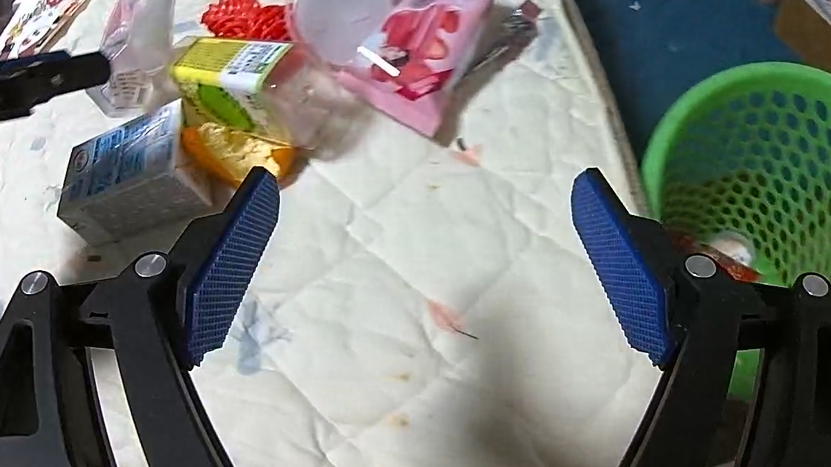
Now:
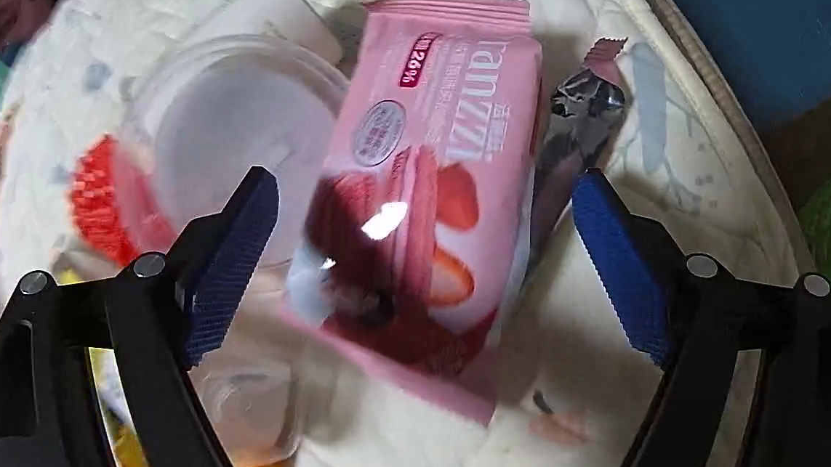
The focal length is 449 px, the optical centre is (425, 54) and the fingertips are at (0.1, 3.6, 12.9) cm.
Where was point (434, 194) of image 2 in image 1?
[442, 19]
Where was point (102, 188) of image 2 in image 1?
[239, 11]
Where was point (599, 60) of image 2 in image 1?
[526, 12]
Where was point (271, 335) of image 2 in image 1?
[326, 93]
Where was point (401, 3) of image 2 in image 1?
out of view
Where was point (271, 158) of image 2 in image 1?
[359, 16]
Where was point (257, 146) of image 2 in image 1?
[354, 6]
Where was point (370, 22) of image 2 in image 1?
out of view
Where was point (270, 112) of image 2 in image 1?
out of view
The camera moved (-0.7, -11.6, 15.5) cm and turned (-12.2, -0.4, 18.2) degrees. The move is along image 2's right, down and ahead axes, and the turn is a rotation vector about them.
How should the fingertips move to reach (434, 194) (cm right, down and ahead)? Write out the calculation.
Match in image 1: (442, 19)
Lens distortion: small
Corrected for the turn = (442, 19) rotated by (12.2, 0.4, -18.2) degrees = (418, -83)
Shift in y = -83 - 194 = -277 px
Pixels from centre = -83 - 54 = -137 px
Depth = (focal length · move down - pixels from centre · move ahead) / shift = (449 · (-11.6) - (-137) · 15.5) / (-277) = (-5208.4 - (-2123.5)) / (-277) = -3084.9 / (-277) = 11.1 cm
Right of the camera = (x - centre x) · depth / focal length = (434 - 425) · 11.1 / 449 = 0.2 cm
Down from the camera = (y - centre y) · depth / focal length = (194 - 54) · 11.1 / 449 = 3.5 cm
Offset = (right, down, depth) - fingertips = (0.2, 3.5, 11.1) - (0.1, 3.6, 12.9) = (0.1, -0.1, -1.8) cm
Would the fingertips close on that exact spot? yes
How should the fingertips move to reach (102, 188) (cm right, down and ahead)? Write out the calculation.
Match in image 1: (239, 11)
Lens distortion: too large to triangulate
Estimated depth ≈ 15.7 cm
Right of the camera ≈ -14.6 cm
Down from the camera ≈ 6.1 cm
Offset = (right, down, depth) - fingertips = (-14.6, 6.1, 15.7) - (0.1, 3.6, 12.9) = (-14.7, 2.5, 2.8) cm
Would the fingertips close on that exact spot? no
